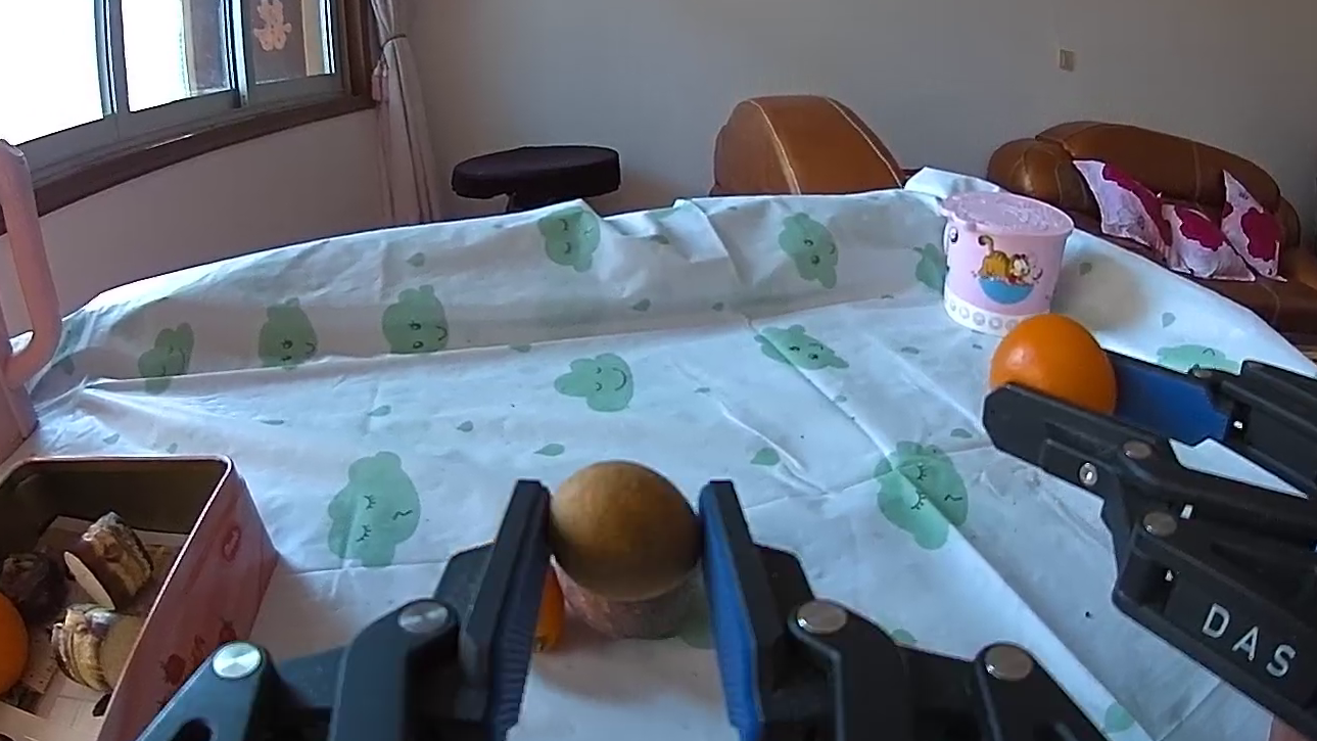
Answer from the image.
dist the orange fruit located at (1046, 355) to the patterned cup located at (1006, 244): 27.3 centimeters.
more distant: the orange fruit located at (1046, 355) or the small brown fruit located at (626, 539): The orange fruit.
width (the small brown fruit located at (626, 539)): 2.5 centimeters.
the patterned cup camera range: 35.3 centimeters.
